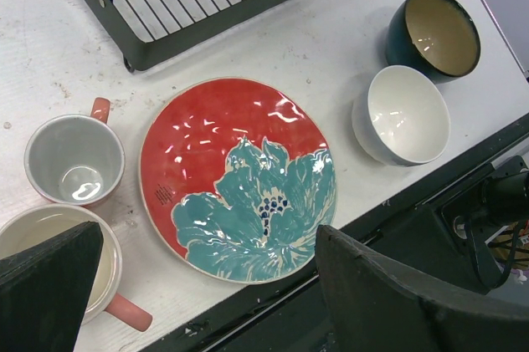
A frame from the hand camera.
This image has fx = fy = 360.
Q1. Depth check: which is nearer the camera, the plate or the white bowl at (x=400, y=111)?
A1. plate

Q2. Across, is the teal flower bigger than 6.6 centimetres? Answer yes or no.
A2. yes

Q3. What does the white bowl at (x=400, y=111) measure across? Give it in cm. Leave out the unit.
A3. 11.1

Q4. Guess how far the teal flower is from the lens. Give it in cm. Leave out the unit.
A4. 37.3

